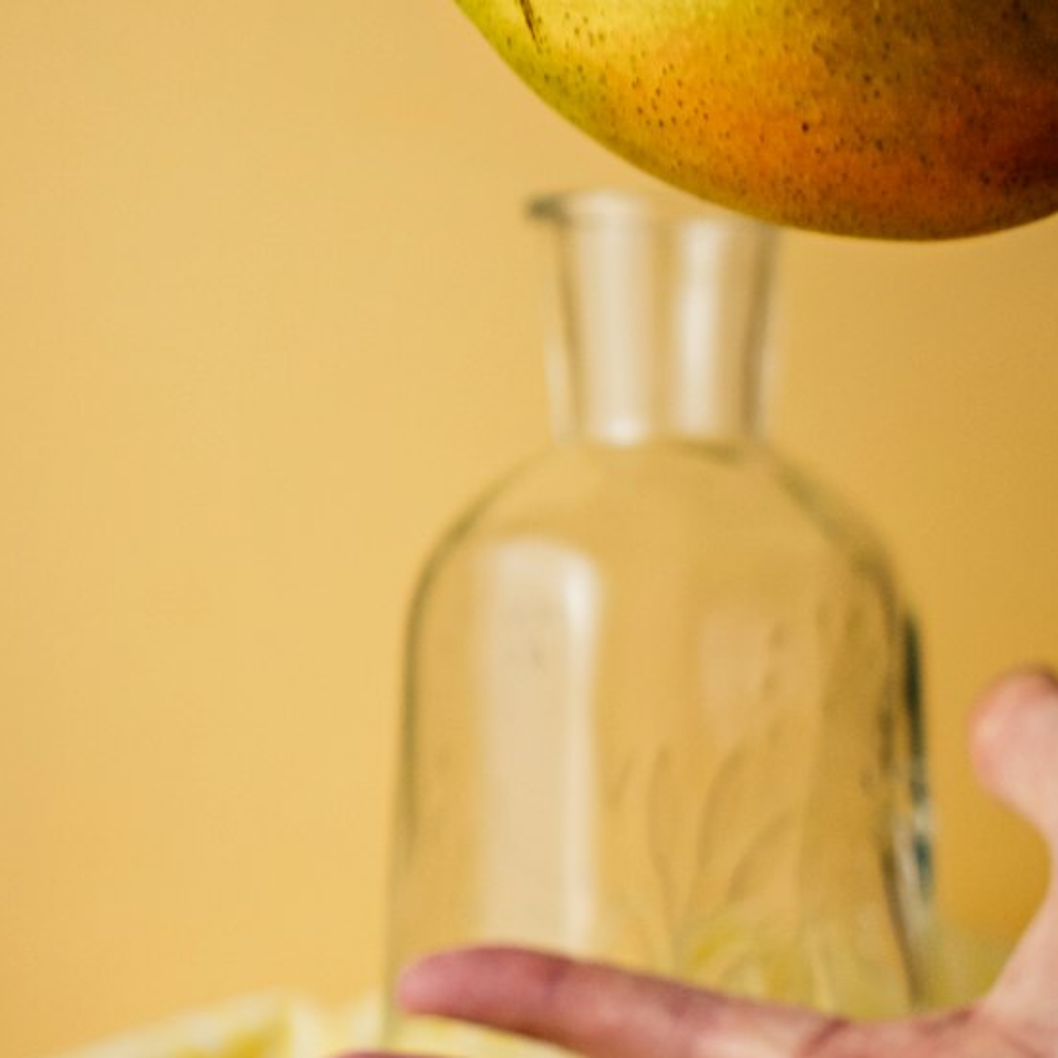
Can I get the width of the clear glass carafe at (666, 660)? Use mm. 101 mm.
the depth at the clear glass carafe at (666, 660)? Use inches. 27.1 in.
